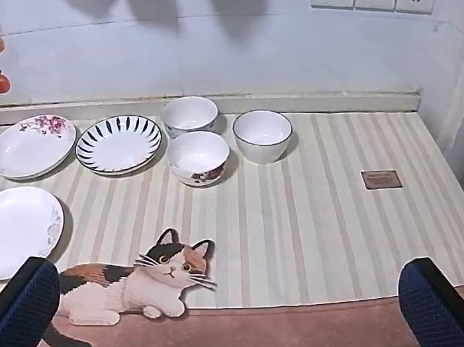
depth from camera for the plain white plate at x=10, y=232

About 664 mm.

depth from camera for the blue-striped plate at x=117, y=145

About 854 mm.

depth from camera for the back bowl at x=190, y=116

About 848 mm.

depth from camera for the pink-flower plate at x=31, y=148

About 851 mm.

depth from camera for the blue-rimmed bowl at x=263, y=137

About 829 mm.

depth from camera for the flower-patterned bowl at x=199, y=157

About 788 mm.

